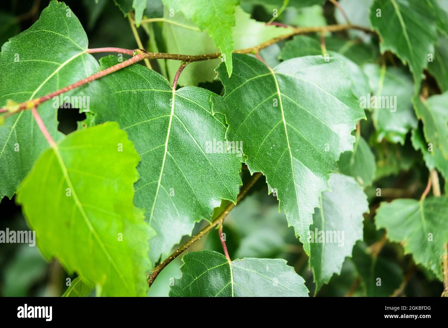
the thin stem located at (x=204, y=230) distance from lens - 15.3 cm
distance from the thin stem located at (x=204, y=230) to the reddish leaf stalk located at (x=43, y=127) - 5.4 cm
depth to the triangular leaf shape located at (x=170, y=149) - 14.1 cm
